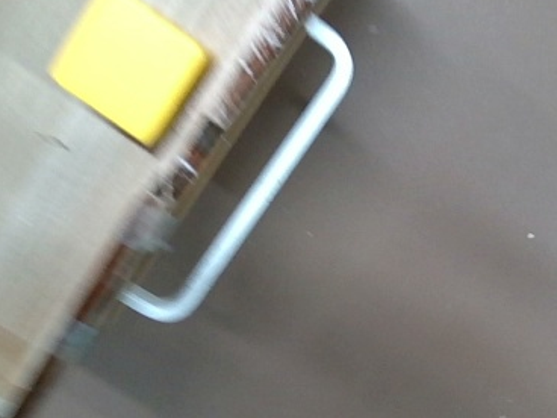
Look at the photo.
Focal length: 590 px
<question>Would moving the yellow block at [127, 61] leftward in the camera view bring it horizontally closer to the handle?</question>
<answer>no</answer>
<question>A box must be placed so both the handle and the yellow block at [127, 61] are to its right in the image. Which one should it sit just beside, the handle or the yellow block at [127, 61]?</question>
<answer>the yellow block</answer>
